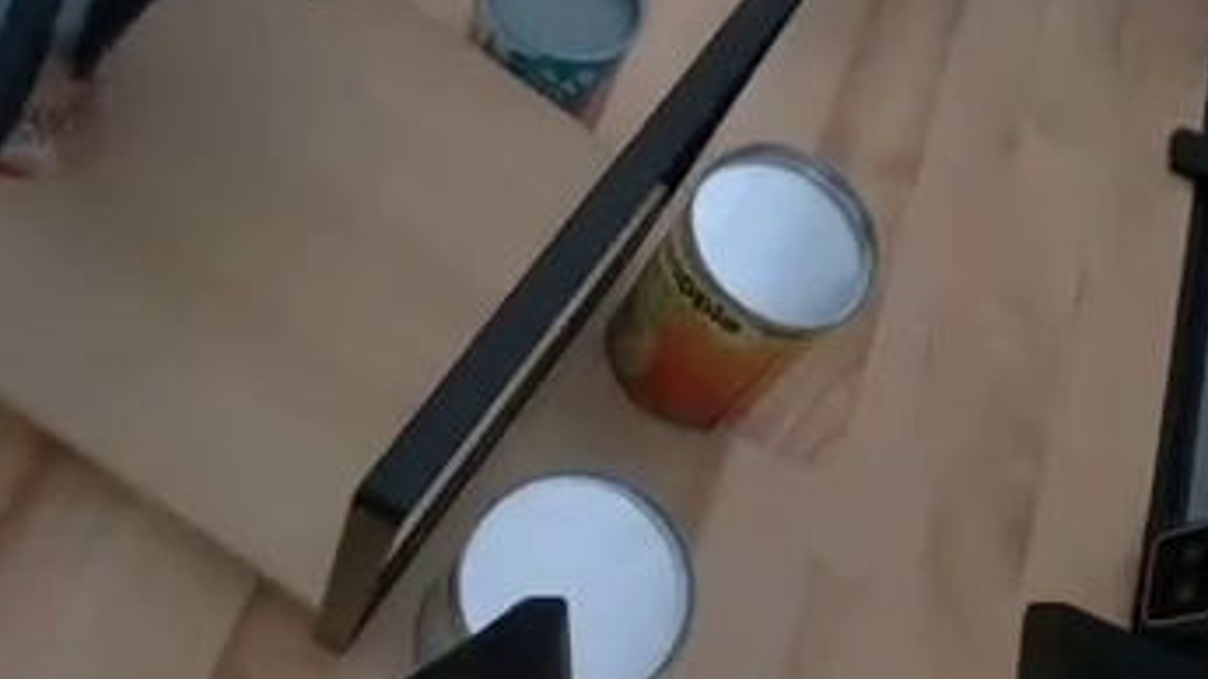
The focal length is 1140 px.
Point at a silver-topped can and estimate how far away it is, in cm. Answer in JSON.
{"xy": [572, 540], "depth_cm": 31.9}
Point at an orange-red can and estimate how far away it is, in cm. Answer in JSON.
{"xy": [758, 274], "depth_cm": 36.7}
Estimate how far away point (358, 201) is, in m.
0.383
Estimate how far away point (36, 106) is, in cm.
33.6
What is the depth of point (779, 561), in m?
0.445
